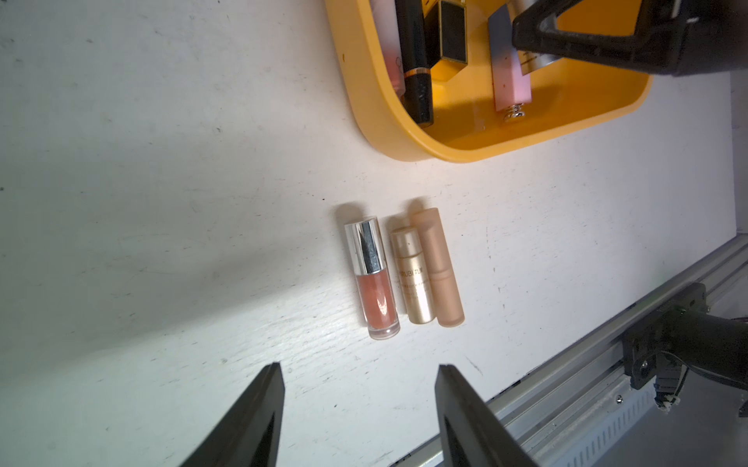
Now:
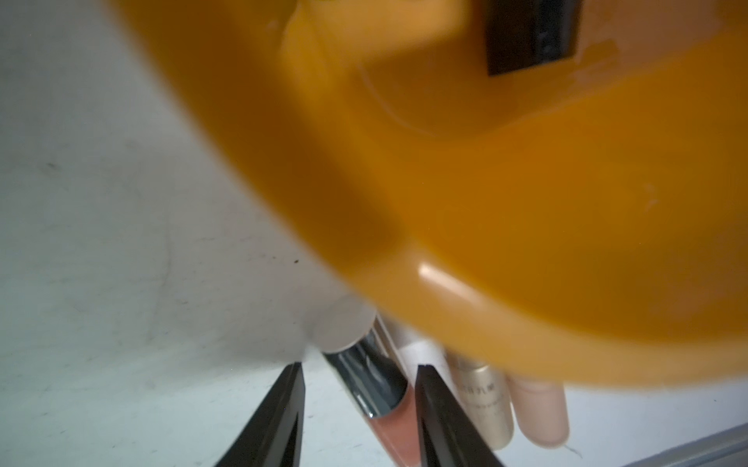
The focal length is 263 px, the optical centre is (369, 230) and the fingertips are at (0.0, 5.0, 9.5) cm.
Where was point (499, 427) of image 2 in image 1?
[424, 303]
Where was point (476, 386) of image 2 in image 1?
[410, 269]
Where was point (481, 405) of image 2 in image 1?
[413, 284]
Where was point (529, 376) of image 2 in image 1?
[437, 267]
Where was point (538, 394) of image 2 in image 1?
[443, 280]
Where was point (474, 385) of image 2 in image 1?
[409, 269]
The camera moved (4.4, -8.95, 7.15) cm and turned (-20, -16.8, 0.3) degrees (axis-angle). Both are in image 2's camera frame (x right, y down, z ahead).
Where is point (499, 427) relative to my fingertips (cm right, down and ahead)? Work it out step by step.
Same point in image 1: (424, 303)
Lens distortion: small
Without the rotation = (424, 303) rotated by (20, 16.8, -0.3) degrees = (510, 211)
Parallax in y = 211 - 427 = -216 px
Pixels from centre = 211 - 230 = -19 px
Depth = (focal length * move down - pixels from centre * move ahead) / parallax = (263 * (-8.95) - (-19) * 7.15) / (-216) = (-2353.85 - (-135.85)) / (-216) = -2218 / (-216) = 10.3 cm
Right of the camera: about 5.2 cm
Down from the camera: about 7.3 cm
From the fingertips = (right, down, depth) - fingertips = (5.2, 7.3, 10.3) - (0.0, 5.0, 9.5) = (5.2, 2.3, 0.8) cm
Between the fingers? no
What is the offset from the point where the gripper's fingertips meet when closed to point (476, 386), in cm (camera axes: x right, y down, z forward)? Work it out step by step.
Same point in image 1: (410, 269)
Lens distortion: small
Without the rotation = (410, 269) rotated by (20, 16.8, -0.3) degrees = (497, 174)
Parallax in y = 174 - 386 = -212 px
Pixels from centre = 174 - 230 = -56 px
Depth = (focal length * move down - pixels from centre * move ahead) / parallax = (263 * (-8.95) - (-56) * 7.15) / (-212) = (-2353.85 - (-400.4)) / (-212) = -1953.45 / (-212) = 9.2 cm
Right of the camera: about 3.8 cm
Down from the camera: about 5.1 cm
From the fingertips = (right, down, depth) - fingertips = (3.8, 5.1, 9.2) - (0.0, 5.0, 9.5) = (3.8, 0.1, -0.3) cm
Between the fingers? maybe
